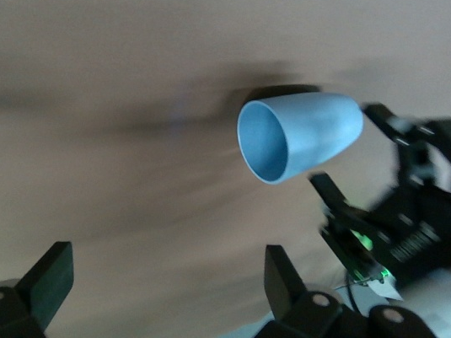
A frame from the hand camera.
Can you tell me the distance from the gripper's fingers to the light-blue cup?
[a] 0.143 m
[b] 0.309 m
[a]
